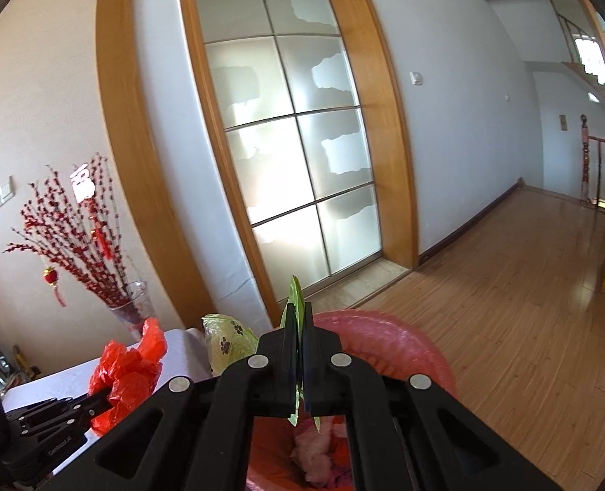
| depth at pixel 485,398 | 26 inches. |
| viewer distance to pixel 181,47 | 26 inches. |
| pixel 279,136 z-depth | 50 inches. |
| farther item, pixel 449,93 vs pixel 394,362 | Pixel 449,93. |
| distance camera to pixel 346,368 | 3 inches. |
